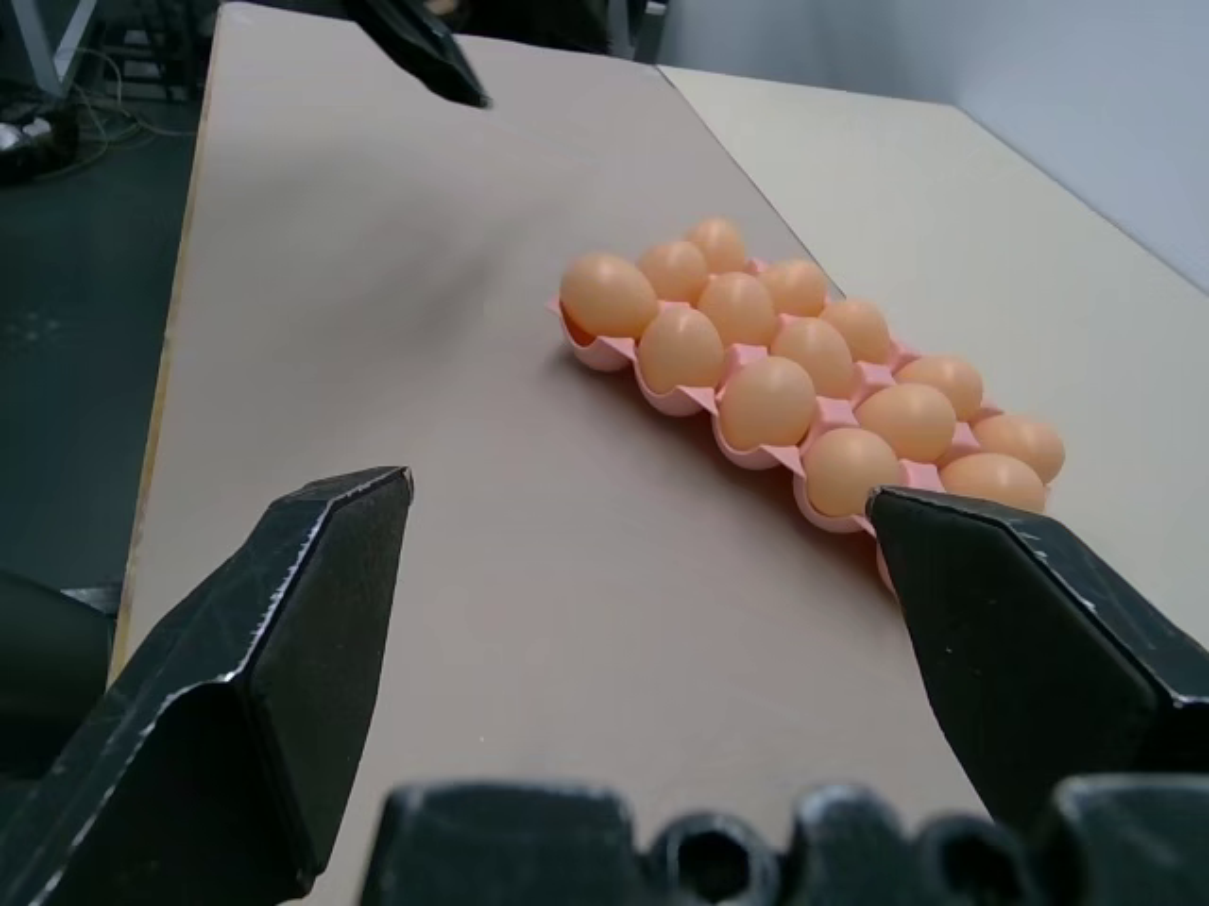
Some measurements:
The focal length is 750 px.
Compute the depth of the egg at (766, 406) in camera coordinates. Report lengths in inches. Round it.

12 in.

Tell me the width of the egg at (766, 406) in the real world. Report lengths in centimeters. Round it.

4 cm.

